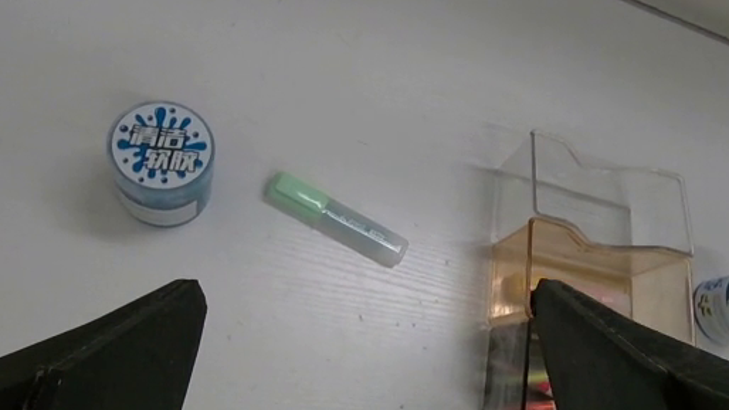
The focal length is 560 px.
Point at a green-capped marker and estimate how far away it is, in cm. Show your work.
Pixel: (336, 219)
Edge pixels: (267, 182), (404, 257)
Apparent span = √((404 - 267)² + (257 - 182)²) = 156 px
Physical span ≈ 12.0 cm
Distance = focal length · physical span / apparent span = 560 · 12.0 / 156 = 43.1 cm
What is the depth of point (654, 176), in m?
0.574
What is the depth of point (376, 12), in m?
0.515
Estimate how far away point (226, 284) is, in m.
0.398
